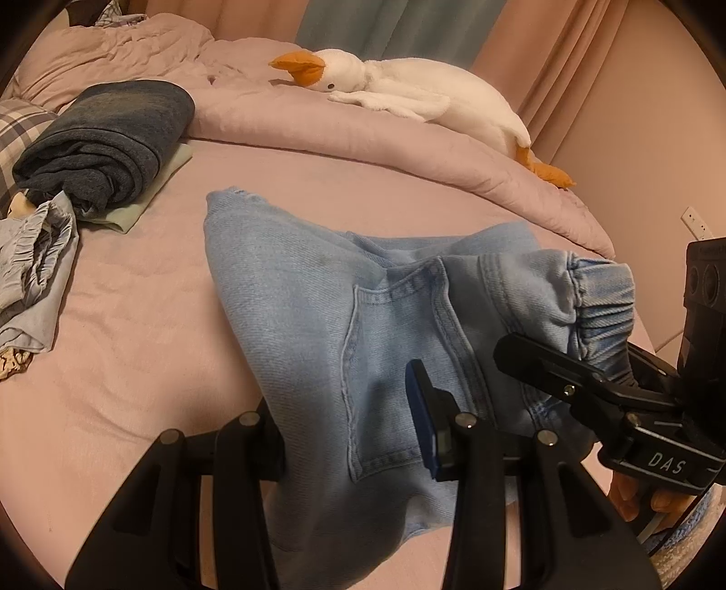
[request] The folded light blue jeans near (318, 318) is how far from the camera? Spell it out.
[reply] Eleven centimetres
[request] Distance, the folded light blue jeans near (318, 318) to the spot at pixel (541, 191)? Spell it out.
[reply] Sixty-one centimetres
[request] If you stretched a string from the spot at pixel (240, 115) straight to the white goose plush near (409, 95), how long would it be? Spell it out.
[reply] Thirty-five centimetres
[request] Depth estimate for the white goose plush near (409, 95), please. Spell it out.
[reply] Forty-five centimetres
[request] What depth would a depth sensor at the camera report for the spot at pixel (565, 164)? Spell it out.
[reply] Ninety-nine centimetres
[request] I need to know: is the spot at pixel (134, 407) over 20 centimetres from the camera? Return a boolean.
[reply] False
